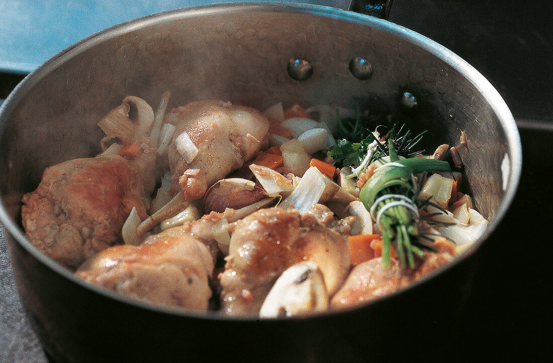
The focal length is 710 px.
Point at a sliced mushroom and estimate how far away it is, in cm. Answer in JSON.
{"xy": [296, 292], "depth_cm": 33.5}
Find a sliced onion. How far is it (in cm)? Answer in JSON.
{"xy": [310, 191], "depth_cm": 43.3}
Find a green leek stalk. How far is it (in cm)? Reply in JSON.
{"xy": [398, 214], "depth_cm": 37.9}
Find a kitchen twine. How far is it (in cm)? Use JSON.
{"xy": [394, 203], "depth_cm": 38.4}
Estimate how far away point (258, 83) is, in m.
0.516
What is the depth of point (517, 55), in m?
0.565
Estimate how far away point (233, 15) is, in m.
0.478
